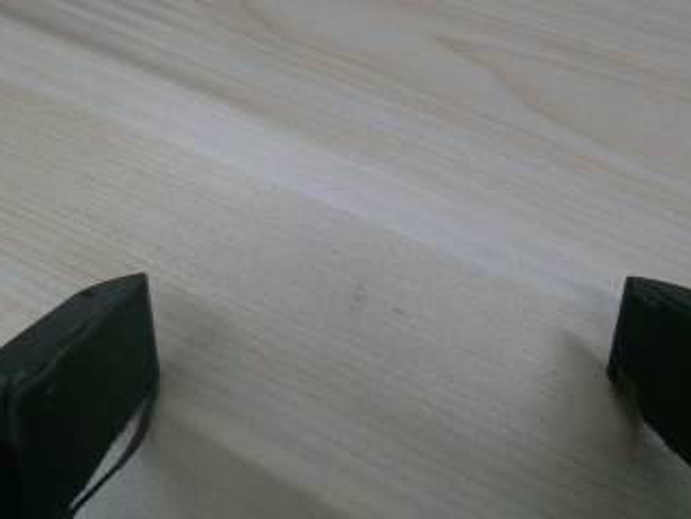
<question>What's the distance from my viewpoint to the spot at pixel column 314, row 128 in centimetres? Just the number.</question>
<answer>13.0</answer>
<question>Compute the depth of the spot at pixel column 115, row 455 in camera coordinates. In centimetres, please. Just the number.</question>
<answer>9.2</answer>
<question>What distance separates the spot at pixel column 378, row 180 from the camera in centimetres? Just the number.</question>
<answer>12.3</answer>
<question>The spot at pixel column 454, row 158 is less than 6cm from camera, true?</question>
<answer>no</answer>
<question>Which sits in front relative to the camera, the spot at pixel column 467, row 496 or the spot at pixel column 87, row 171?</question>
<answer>spot at pixel column 467, row 496</answer>
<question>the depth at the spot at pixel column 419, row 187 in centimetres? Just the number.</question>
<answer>12.2</answer>
